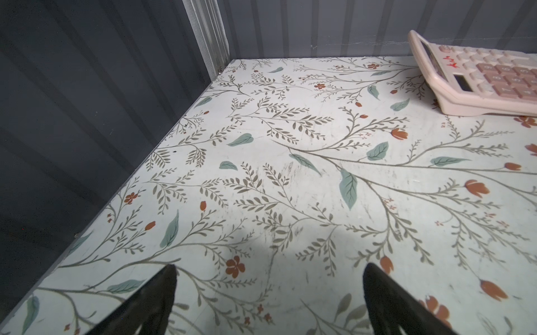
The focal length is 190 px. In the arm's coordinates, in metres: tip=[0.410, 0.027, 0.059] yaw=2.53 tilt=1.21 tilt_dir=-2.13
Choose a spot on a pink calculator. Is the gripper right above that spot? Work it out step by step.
Pink calculator: pixel (479, 78)
Where the gripper would land: (276, 296)
Gap right in the image ~ 0.223 m
Gap up in the image ~ 0.168 m
Image right, in the arm's axes = (cos(yaw), sin(yaw)) = (cos(2.53), sin(2.53)) = (-0.819, 0.574)
Image up, in the arm's axes = (-sin(yaw), cos(yaw)) = (-0.574, -0.819)
Move = gap right * image right + gap up * image up = 0.223 * (-0.819, 0.574) + 0.168 * (-0.574, -0.819) = (-0.279, -0.010) m
Target = tip + move = (0.410, 0.027) + (-0.279, -0.010) = (0.131, 0.017) m
Length of the move = sqrt((-0.279)**2 + (-0.010)**2) = 0.279 m
Lined up (within 0.02 m)? 0.279 >= 0.02, so no
